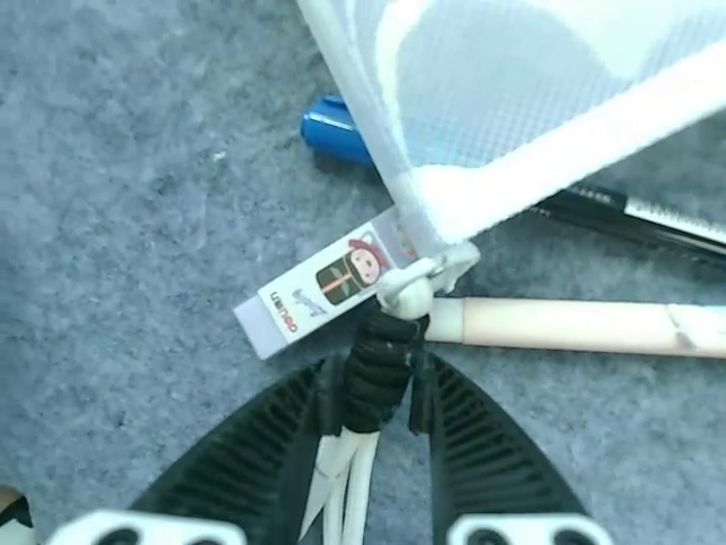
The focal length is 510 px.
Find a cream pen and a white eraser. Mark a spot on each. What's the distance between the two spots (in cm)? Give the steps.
Cream pen: at (567, 327), depth ≈ 12.4 cm
White eraser: at (322, 296), depth ≈ 12.8 cm
Offset across the image ≈ 6.0 cm
Depth offset = 12.8 − 12.4 = 0.4 cm
Distance = √(offset across the image² + depth offset²) = √(6.0² + 0.4²) = 6.0 cm
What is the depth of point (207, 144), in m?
0.144
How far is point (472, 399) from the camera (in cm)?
10.8
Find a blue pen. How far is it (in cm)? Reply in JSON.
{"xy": [334, 126], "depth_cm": 12.7}
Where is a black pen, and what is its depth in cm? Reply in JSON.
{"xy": [636, 216], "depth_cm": 11.9}
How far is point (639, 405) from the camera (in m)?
0.132
